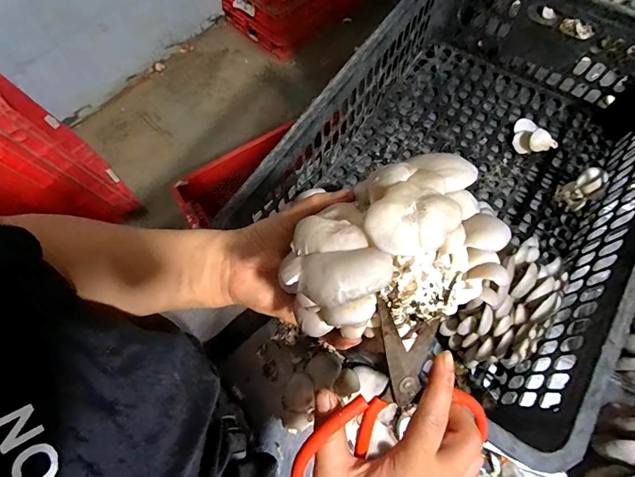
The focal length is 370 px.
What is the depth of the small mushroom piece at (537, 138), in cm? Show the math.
Edges: (511, 142), (557, 142)
Real size ≈ 7.5 cm
Size in the image = 557 - 511 = 46 px
Depth = focal length * real size / size in the image = 370 * 7.5 / 46 = 60.3 cm
